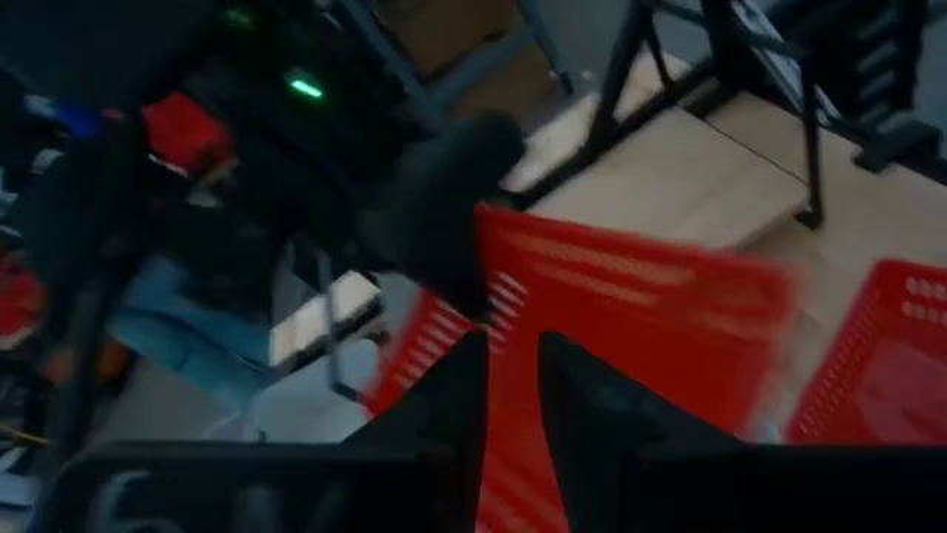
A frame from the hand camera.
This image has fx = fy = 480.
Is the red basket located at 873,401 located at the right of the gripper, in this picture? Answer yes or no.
yes
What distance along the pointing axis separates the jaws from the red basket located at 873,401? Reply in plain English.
Close to 186 millimeters.
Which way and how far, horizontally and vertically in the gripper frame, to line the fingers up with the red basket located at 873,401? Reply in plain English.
It's 268 millimeters to the right and 144 millimeters down.
